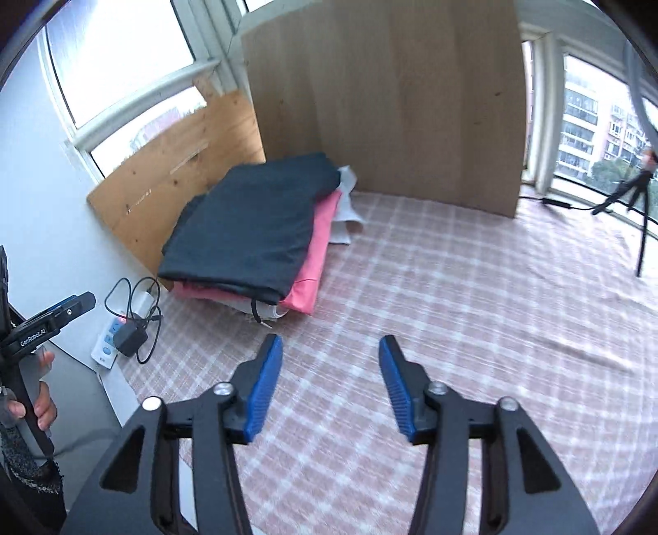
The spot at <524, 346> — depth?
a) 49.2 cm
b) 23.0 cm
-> b
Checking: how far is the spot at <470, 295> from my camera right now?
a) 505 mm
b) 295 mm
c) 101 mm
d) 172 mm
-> b
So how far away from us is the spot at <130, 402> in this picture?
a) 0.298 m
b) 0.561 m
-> a
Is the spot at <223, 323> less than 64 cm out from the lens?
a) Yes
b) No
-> a
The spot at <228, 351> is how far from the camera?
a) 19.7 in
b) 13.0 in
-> b
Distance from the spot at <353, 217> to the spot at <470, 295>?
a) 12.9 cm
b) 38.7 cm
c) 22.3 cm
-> c
